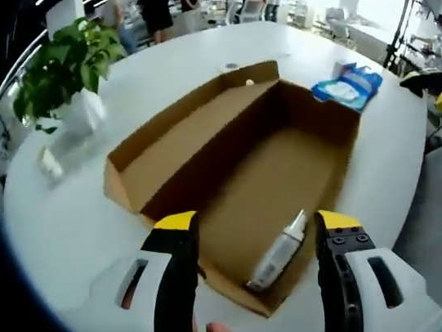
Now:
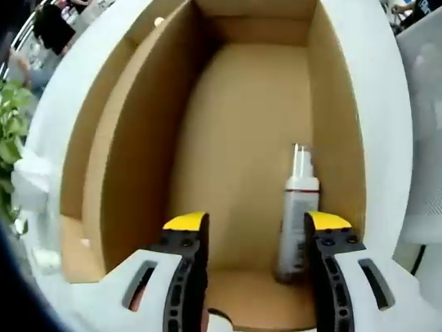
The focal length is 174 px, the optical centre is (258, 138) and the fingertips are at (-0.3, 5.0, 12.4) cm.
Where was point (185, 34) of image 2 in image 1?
[265, 107]
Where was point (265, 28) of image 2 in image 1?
[318, 125]
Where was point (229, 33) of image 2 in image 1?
[295, 117]
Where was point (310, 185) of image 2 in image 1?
[297, 236]
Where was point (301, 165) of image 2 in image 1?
[299, 222]
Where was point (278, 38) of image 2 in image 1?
[324, 135]
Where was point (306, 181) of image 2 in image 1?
[297, 233]
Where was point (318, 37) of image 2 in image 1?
[347, 146]
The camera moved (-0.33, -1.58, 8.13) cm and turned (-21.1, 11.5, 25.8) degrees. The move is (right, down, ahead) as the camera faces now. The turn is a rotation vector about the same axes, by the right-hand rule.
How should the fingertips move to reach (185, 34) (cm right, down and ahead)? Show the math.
Match in image 1: (265, 107)
Lens distortion: too large to triangulate
Depth by eye ≈ 16.2 cm
Right of the camera ≈ -8.4 cm
Down from the camera ≈ -11.9 cm
From the fingertips = (right, down, depth) - fingertips = (-8.4, -11.9, 16.2) - (-0.3, 5.0, 12.4) = (-8.1, -16.9, 3.8) cm
Between the fingers? no
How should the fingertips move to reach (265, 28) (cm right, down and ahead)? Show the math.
Match in image 1: (318, 125)
Lens distortion: too large to triangulate
Depth by eye ≈ 19.4 cm
Right of the camera ≈ 1.0 cm
Down from the camera ≈ -14.3 cm
From the fingertips = (right, down, depth) - fingertips = (1.0, -14.3, 19.4) - (-0.3, 5.0, 12.4) = (1.3, -19.3, 7.0) cm
Between the fingers? no
